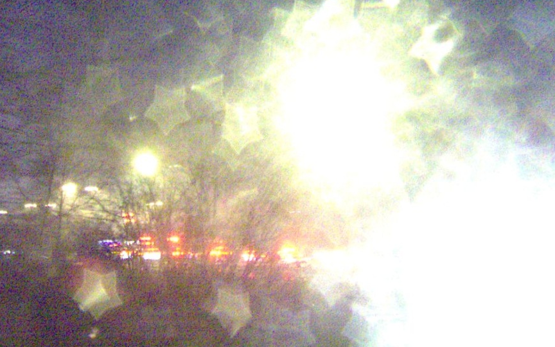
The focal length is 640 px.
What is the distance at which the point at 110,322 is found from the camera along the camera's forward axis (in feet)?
20.2

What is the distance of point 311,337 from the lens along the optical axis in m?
6.79

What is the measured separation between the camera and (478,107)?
7.91 m

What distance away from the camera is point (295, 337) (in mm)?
6549

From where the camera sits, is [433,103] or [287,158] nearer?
[433,103]

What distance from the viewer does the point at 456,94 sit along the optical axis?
7.98 m

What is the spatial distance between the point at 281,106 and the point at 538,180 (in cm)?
4888

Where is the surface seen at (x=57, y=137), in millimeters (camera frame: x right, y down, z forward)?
(-2802, -473, 7921)

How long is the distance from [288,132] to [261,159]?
0.80m

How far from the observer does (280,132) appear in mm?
12538

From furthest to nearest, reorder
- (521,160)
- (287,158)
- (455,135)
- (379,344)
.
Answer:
(521,160), (287,158), (455,135), (379,344)

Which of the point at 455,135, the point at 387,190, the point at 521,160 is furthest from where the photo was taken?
the point at 387,190

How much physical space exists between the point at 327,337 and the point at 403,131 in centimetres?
290

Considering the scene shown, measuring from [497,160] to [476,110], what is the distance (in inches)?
2080

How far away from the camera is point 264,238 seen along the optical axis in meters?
12.0

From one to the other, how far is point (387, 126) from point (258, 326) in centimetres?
335

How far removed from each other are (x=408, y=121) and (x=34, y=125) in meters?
4.46

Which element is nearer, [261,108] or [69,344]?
[69,344]

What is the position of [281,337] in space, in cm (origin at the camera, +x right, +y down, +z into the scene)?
(4, 161, 655)

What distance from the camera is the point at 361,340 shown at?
7077 mm

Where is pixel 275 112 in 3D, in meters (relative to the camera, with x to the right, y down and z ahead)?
(-0.07, -1.06, 12.01)

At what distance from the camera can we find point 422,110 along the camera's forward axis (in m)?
8.09

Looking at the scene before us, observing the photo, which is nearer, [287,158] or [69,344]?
[69,344]
